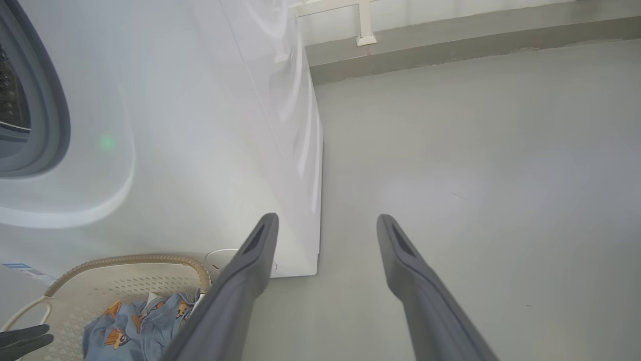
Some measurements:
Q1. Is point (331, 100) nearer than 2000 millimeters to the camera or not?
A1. yep

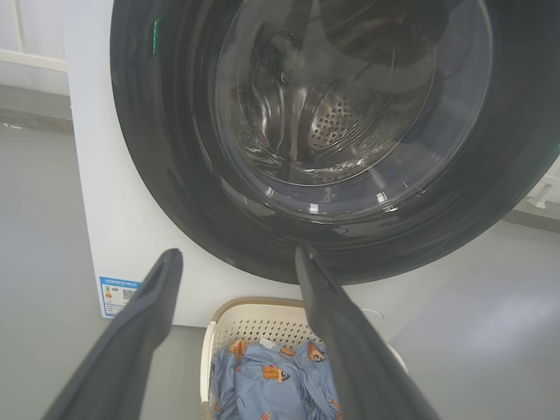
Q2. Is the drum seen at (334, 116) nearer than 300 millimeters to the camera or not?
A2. nope

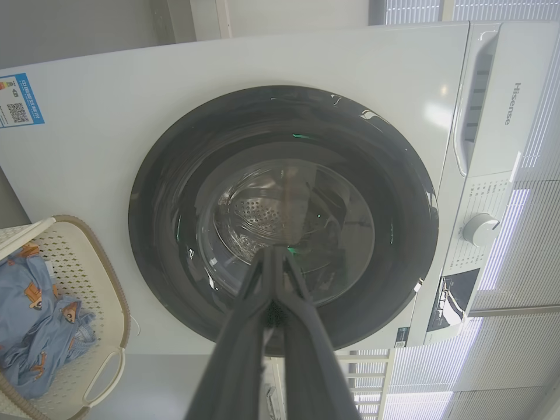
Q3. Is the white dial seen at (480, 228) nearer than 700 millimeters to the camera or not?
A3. yep

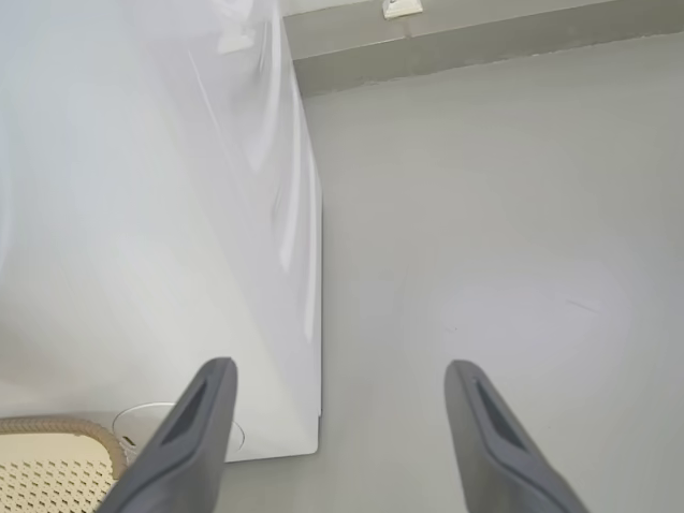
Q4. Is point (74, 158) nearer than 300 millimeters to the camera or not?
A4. yep

